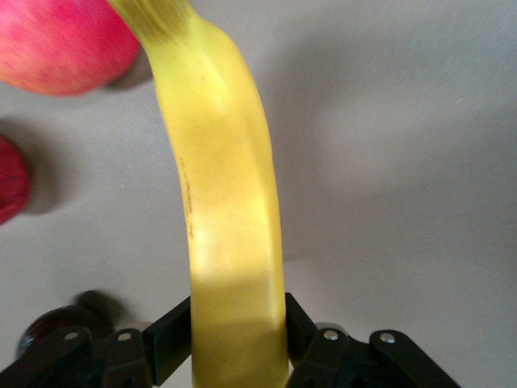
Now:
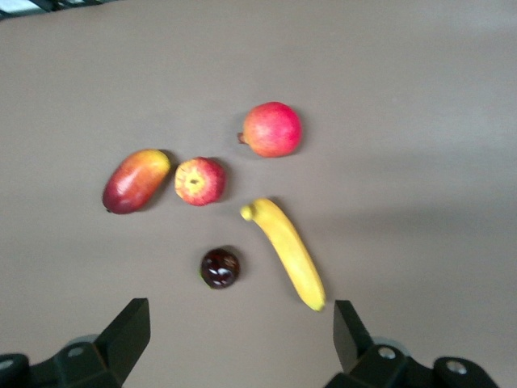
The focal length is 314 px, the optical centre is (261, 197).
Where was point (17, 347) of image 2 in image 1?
out of view
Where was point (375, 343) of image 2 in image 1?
on the gripper
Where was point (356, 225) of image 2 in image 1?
[339, 218]
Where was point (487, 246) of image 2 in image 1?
out of view
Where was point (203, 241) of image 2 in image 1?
[46, 288]
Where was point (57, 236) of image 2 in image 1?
out of view
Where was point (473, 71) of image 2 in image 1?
out of view
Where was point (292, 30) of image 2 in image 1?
out of view
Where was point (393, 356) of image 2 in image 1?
on the gripper
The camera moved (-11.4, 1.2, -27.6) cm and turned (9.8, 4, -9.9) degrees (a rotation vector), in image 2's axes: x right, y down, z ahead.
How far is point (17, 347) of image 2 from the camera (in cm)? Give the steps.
Same point in image 1: out of view, so can't triangulate
Depth: about 56.9 cm
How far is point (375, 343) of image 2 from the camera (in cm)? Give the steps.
Same point in image 1: it moves with the camera, so can't triangulate
Depth: about 11.6 cm
